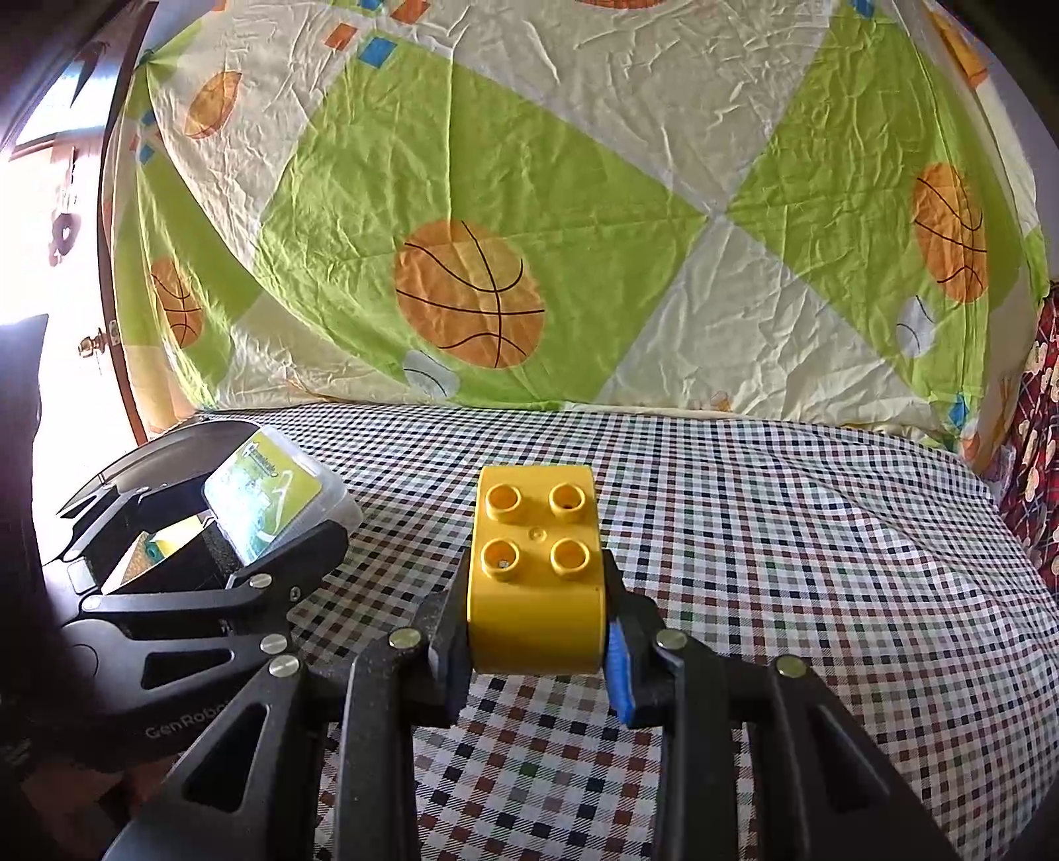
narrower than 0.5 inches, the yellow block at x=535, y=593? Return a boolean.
false
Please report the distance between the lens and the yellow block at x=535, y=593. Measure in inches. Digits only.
3.5
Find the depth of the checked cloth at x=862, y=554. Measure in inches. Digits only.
8.2
